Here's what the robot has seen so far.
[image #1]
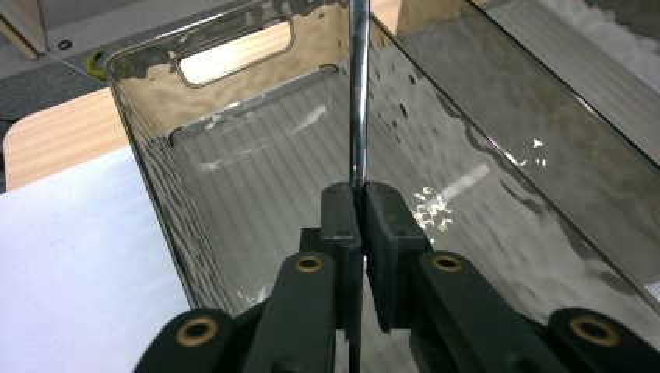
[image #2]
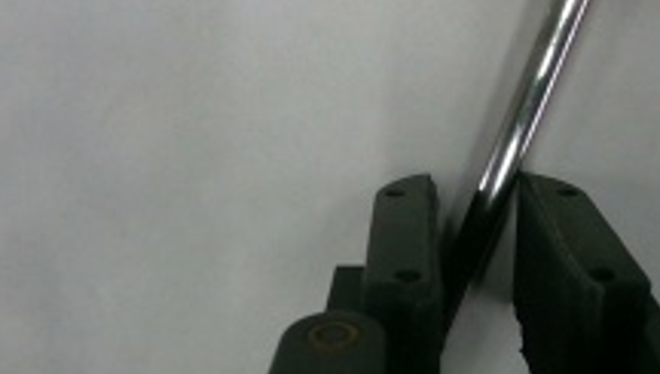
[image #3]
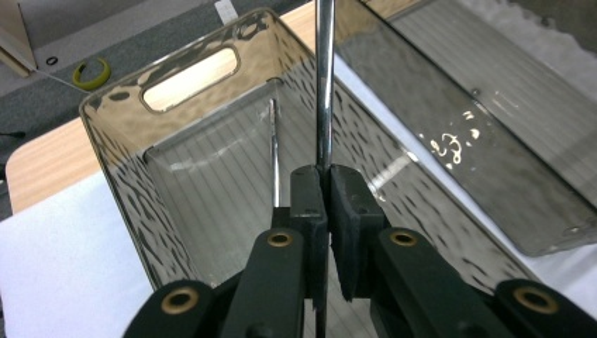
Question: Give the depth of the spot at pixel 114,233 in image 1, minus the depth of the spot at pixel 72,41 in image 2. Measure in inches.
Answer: 4.5 inches.

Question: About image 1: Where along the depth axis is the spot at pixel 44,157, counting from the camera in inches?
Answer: 10.9 inches.

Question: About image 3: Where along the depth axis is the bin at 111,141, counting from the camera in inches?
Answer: 8.8 inches.

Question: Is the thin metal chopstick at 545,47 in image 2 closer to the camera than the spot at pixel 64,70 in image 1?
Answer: Yep.

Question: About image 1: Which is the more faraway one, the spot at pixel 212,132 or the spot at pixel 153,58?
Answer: The spot at pixel 212,132.

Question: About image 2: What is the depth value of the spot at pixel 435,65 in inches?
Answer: 4.0 inches.

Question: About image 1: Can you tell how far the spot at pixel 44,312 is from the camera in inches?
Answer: 8.0 inches.

